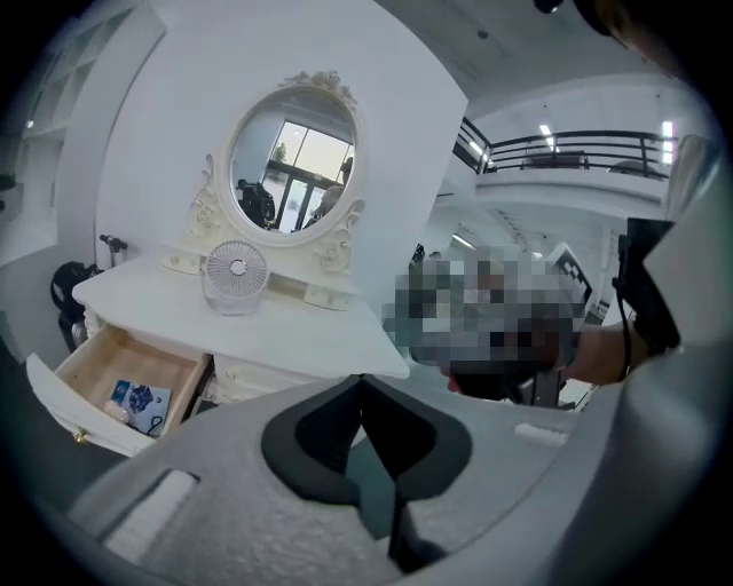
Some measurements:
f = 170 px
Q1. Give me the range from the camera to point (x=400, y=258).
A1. From where the picture was taken, point (x=400, y=258) is about 0.821 metres away.

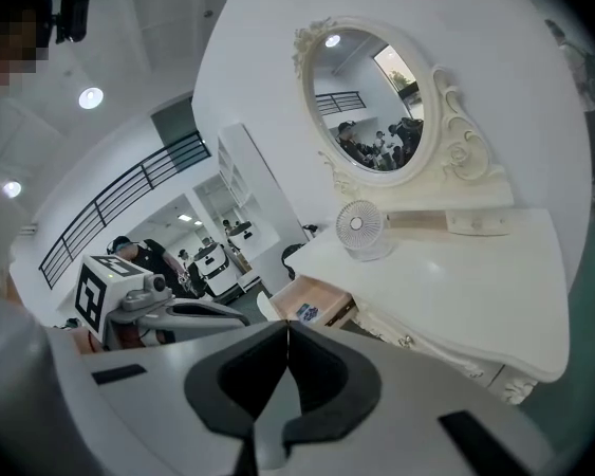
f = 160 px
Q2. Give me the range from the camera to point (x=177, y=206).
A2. From where the picture was taken, point (x=177, y=206) is about 3.562 metres away.

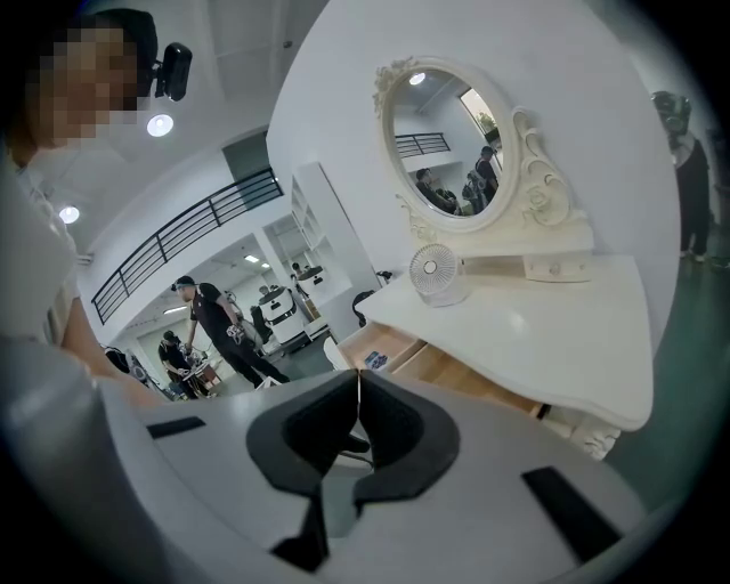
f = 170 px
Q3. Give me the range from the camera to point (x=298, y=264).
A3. From where the picture was taken, point (x=298, y=264) is about 3.797 metres away.

